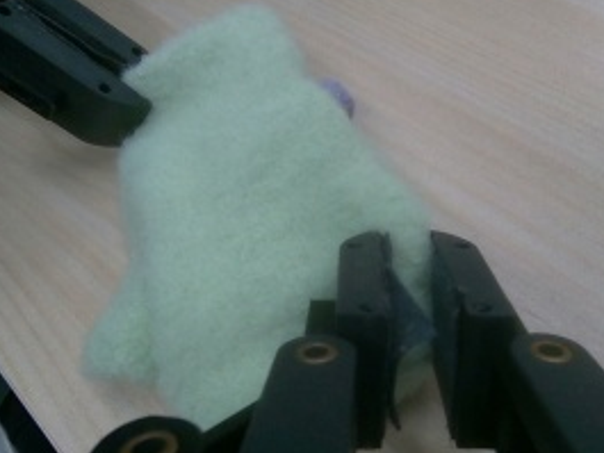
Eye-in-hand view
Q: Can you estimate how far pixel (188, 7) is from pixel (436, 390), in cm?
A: 16.3 cm
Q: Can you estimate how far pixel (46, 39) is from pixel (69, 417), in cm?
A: 9.6 cm
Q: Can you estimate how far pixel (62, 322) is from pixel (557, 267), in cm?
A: 12.8 cm
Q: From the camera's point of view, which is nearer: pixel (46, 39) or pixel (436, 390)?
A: pixel (436, 390)
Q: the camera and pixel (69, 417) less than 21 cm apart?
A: yes
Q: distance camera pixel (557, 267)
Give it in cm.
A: 11.2 cm
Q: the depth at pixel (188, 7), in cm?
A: 19.0 cm
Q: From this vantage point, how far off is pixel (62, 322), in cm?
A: 13.8 cm
